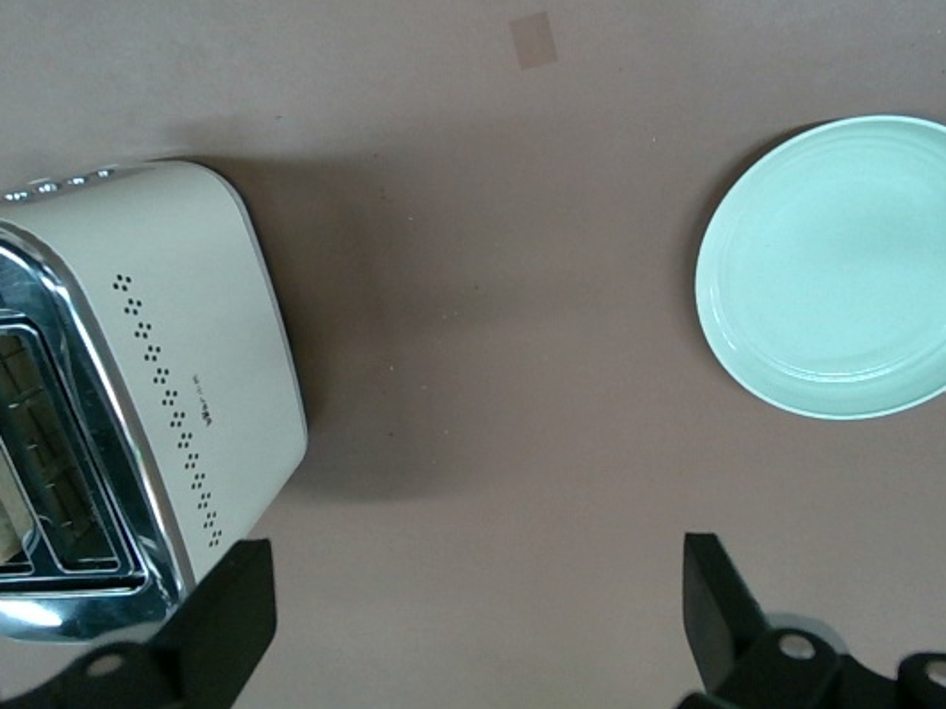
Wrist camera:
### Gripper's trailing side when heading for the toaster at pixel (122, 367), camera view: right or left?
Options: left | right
right

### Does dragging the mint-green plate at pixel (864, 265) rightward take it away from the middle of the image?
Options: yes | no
yes

